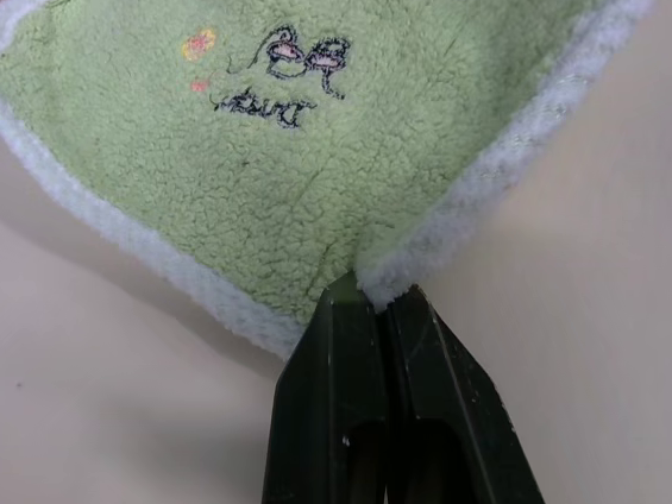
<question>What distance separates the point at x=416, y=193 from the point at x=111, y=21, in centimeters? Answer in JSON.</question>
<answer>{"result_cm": 12.9}</answer>
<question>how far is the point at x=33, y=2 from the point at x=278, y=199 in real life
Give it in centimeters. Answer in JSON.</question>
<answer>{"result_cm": 13.7}</answer>
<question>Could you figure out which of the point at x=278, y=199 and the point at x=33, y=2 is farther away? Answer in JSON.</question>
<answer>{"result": "point at x=33, y=2"}</answer>
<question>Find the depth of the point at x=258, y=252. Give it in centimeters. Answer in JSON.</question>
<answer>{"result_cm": 10.4}</answer>
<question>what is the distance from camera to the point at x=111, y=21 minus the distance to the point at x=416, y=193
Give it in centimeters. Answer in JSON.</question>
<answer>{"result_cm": 6.1}</answer>
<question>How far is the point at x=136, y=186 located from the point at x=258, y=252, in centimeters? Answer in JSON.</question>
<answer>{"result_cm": 4.6}</answer>
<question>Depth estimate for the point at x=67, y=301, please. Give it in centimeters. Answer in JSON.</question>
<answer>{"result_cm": 12.8}</answer>
